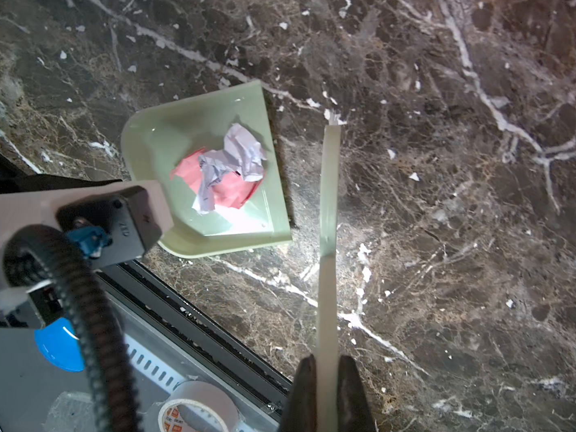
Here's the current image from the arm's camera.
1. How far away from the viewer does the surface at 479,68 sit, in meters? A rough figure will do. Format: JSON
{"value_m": 0.20}
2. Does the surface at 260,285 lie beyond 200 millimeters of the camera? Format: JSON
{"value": true}
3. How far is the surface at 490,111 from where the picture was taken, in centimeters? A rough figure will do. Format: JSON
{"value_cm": 20}
